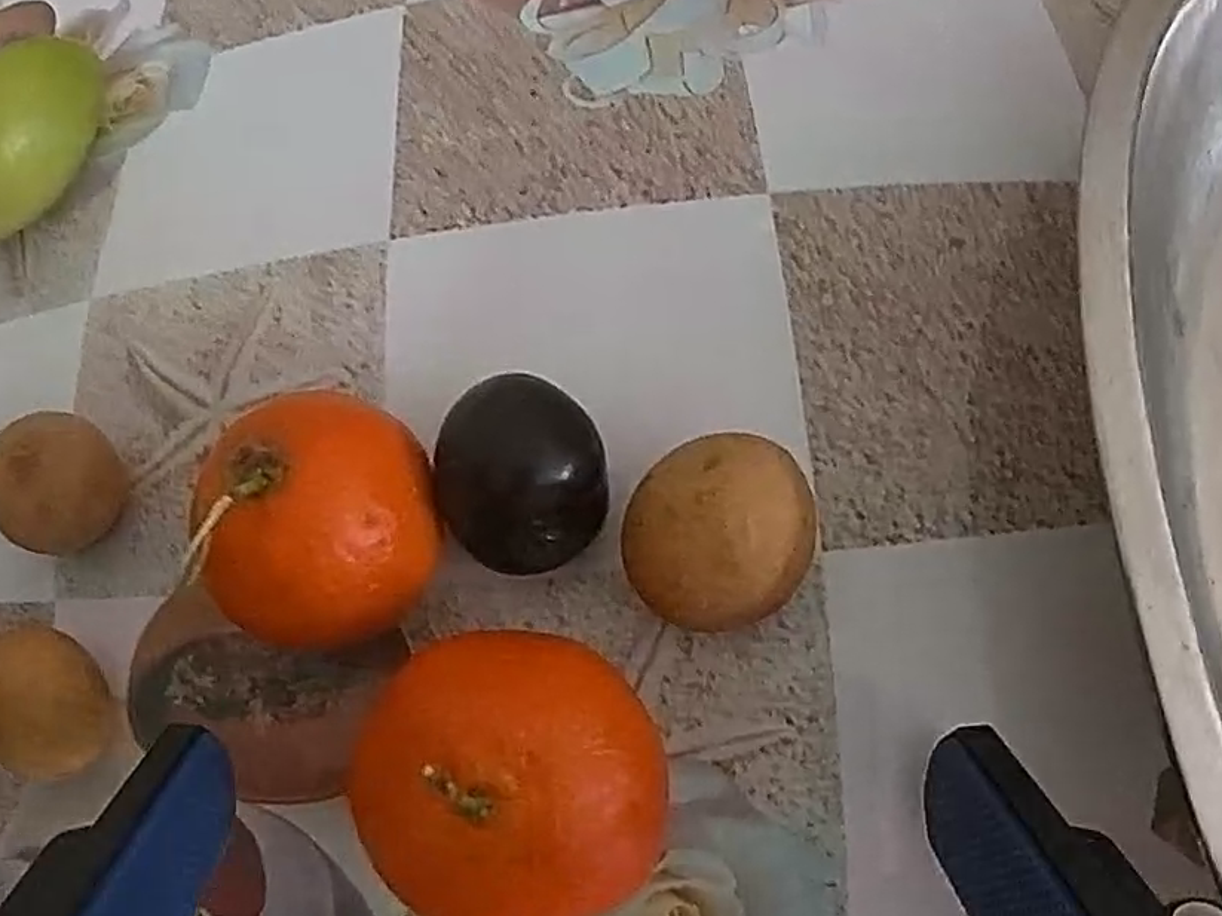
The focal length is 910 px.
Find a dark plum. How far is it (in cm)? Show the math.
Position in the image: (521, 475)
Endpoints: (510, 372), (529, 576)
Span in pixels = √((529 - 510)² + (576 - 372)²) = 205 px
Actual span ≈ 2.8 cm
Depth = focal length × actual span / span in pixels = 910 × 2.8 / 205 = 12.4 cm
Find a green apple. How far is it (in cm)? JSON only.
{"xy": [6, 141], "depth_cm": 14.9}
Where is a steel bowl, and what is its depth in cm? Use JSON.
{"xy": [1155, 294], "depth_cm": 11.5}
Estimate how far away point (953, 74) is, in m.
0.15
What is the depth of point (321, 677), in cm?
13.5
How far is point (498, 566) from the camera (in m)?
0.12
